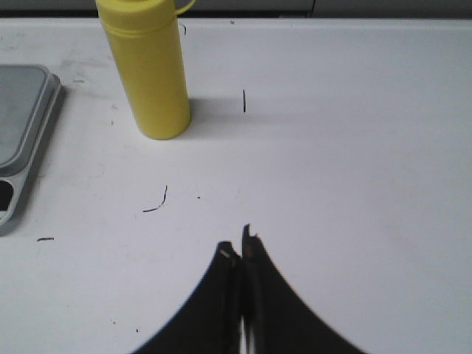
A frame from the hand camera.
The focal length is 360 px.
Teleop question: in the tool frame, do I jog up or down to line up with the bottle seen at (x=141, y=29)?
up
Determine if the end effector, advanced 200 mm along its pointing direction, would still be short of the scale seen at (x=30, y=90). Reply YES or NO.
YES
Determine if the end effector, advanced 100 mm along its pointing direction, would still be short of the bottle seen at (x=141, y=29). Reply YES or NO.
YES
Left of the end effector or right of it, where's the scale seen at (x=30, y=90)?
left
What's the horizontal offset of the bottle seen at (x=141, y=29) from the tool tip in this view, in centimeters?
left: 7.7 cm
